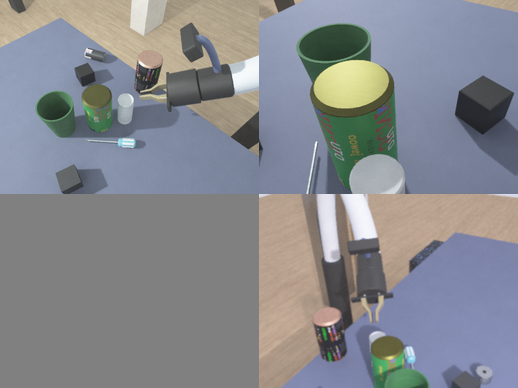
Give me the direct distance from the block located at (483,104) to the cylinder located at (379,191). Answer in a sentence.
=> The distance of the block located at (483,104) from the cylinder located at (379,191) is about 6.7 inches.
Depth of the cup located at (333,47) from the viewer? Answer in a sentence.
=> Measured from the camera, the cup located at (333,47) is 12.5 inches away.
Could you estimate how far the can located at (355,113) is from the camera? Answer in a sentence.
=> The distance from the camera to the can located at (355,113) is 7.2 inches.
